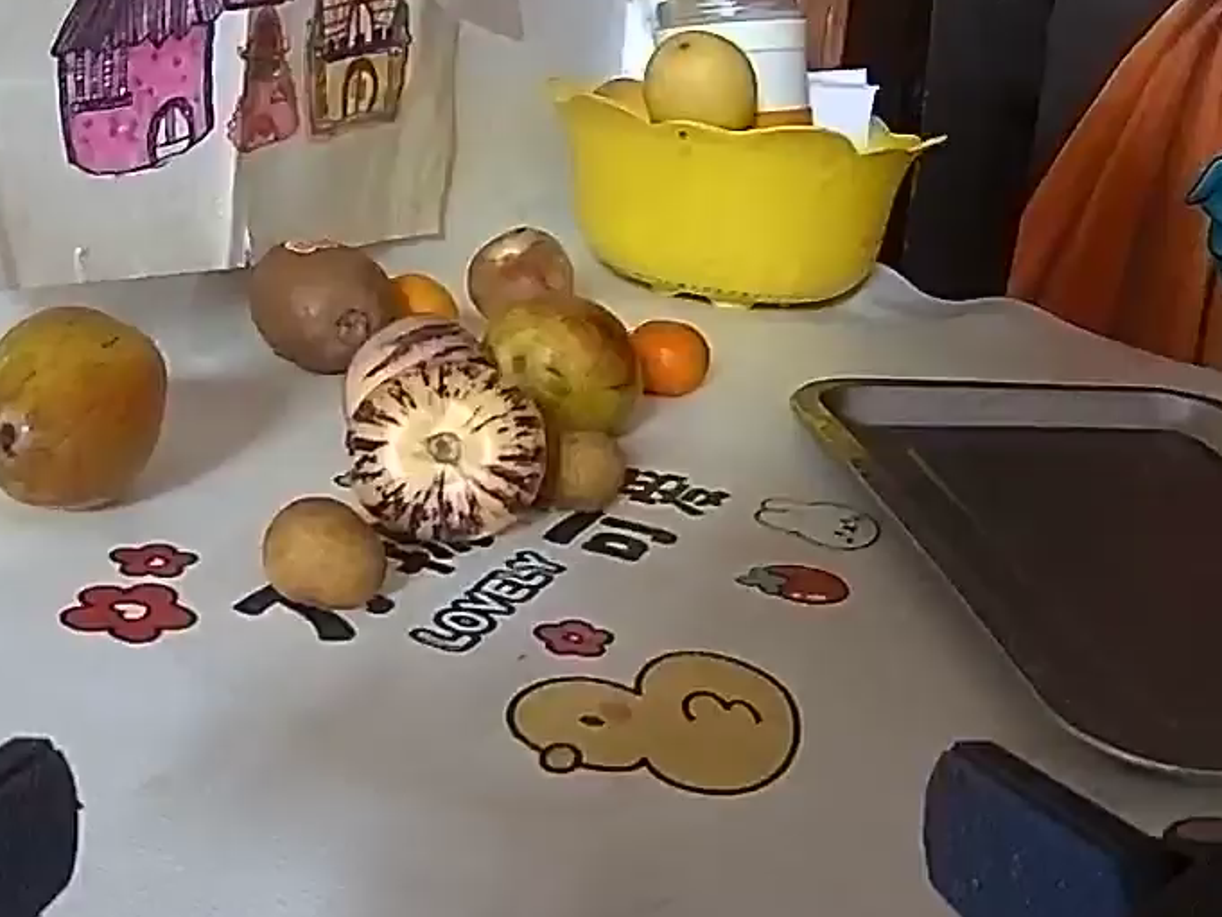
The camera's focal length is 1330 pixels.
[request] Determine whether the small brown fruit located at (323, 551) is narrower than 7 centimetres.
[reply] Yes.
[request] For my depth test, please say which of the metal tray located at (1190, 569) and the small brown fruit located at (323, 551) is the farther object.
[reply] The metal tray.
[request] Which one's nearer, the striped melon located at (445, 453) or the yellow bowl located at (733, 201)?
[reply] The striped melon.
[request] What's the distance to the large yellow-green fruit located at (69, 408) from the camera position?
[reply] 32.4 centimetres.
